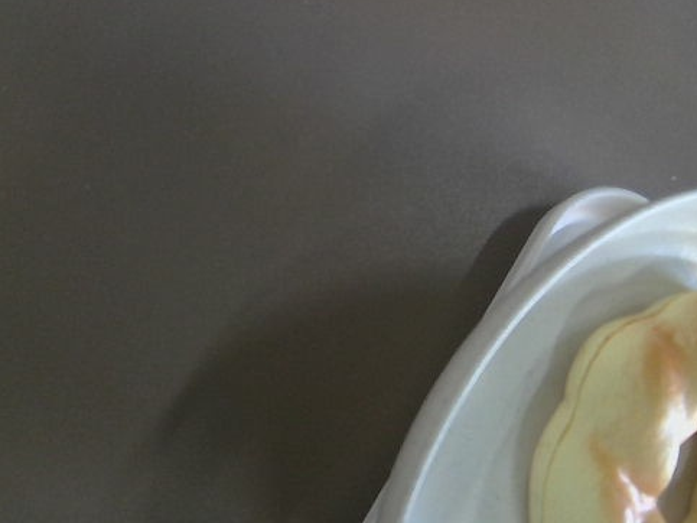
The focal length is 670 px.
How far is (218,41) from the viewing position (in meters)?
0.202

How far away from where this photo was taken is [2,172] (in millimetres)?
176

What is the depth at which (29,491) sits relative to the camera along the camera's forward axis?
0.170 meters

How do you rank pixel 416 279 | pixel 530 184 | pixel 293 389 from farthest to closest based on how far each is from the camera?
1. pixel 530 184
2. pixel 416 279
3. pixel 293 389

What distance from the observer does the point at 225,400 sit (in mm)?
191

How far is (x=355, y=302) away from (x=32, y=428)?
0.325ft

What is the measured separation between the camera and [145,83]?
7.58 inches

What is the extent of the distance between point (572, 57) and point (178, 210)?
6.05 inches

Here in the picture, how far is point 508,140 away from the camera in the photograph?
0.238m

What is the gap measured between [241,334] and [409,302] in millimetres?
56

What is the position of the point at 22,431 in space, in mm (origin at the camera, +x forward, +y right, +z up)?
(171, -86, -45)

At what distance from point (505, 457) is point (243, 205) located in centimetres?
10.5

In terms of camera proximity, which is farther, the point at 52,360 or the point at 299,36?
the point at 299,36

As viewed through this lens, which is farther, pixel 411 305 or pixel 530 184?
pixel 530 184

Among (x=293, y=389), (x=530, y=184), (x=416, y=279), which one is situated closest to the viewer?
(x=293, y=389)

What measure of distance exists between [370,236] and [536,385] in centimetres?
6.7

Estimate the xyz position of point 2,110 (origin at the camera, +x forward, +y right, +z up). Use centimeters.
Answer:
(17.8, -9.3, 4.1)

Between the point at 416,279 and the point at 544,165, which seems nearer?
the point at 416,279

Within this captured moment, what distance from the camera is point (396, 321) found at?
0.214 meters

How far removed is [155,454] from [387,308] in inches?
3.26

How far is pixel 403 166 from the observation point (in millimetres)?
222

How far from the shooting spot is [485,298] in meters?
0.227

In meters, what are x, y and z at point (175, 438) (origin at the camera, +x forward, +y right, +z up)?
(0.185, -0.049, -0.050)
